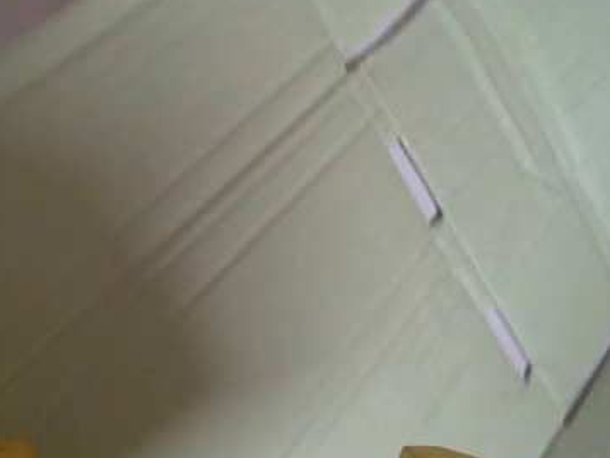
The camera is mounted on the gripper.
camera-to-surface at (252,226) distance: 116 mm
the surface at (486,178) camera distance: 160 mm
the surface at (217,168) z-depth: 113 mm
